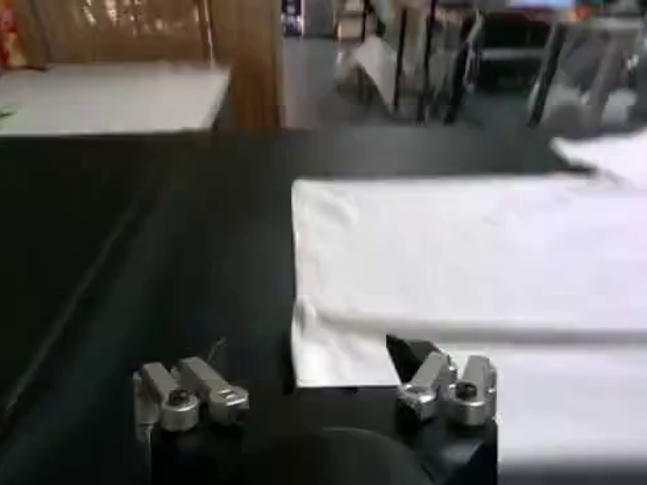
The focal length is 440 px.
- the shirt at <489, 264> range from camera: 0.41 m.
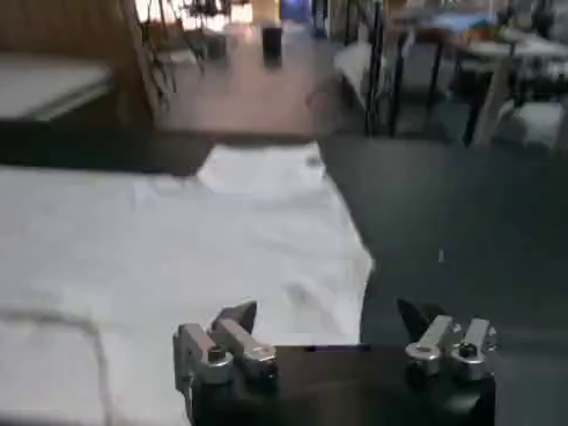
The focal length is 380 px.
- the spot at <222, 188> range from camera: 0.58 m.
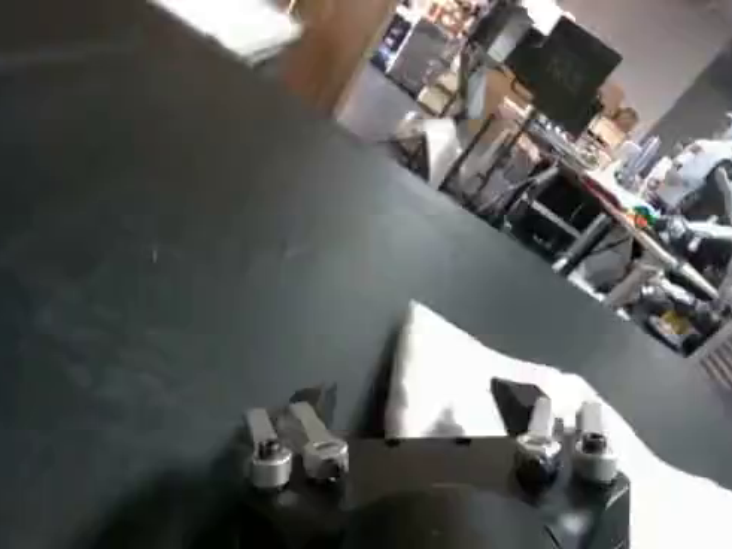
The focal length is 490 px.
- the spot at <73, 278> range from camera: 0.21 m.
